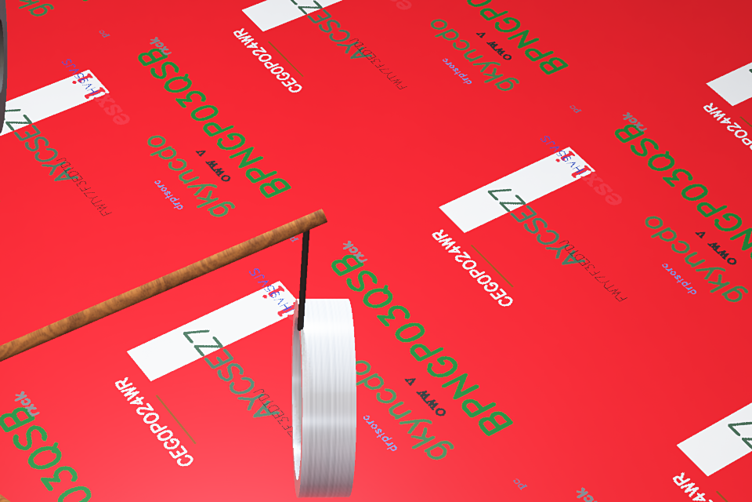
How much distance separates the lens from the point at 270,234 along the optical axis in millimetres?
891

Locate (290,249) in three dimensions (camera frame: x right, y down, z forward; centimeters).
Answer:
(-5.6, -0.1, 136.0)

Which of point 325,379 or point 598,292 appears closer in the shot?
point 325,379

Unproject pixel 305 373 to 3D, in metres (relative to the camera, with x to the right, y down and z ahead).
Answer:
(-0.031, 0.055, 0.930)

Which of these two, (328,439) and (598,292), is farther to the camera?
(598,292)

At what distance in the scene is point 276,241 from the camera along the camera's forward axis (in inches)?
35.10

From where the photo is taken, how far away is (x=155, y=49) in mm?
1489

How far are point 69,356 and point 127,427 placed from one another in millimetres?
68

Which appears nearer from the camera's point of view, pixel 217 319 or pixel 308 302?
pixel 308 302

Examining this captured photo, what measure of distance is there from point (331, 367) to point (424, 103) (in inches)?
22.08

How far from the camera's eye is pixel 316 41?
150.8 centimetres

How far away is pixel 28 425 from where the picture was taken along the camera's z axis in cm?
124.3

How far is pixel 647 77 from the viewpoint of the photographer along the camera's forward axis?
1504 millimetres

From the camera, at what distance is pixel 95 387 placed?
1267 millimetres

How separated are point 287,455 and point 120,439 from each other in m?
0.100

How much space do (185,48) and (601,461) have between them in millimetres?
453

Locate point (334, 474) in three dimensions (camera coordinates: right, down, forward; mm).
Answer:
(-19, 101, 942)

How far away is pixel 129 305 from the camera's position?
886mm

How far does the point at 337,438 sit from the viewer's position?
0.931 meters

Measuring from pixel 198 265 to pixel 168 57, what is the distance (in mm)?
618

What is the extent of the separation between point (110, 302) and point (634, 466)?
1.533 feet
